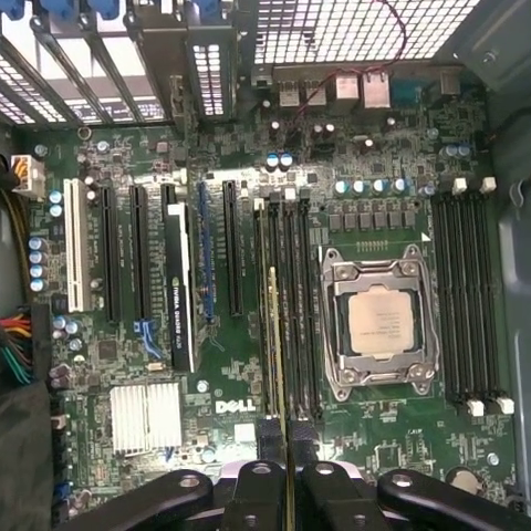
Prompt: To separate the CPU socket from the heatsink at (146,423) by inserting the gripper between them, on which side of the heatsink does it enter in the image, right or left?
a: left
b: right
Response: b

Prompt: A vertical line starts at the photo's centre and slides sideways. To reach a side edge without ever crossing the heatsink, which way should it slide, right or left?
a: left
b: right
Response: b

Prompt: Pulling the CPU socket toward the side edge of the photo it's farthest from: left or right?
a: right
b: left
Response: b

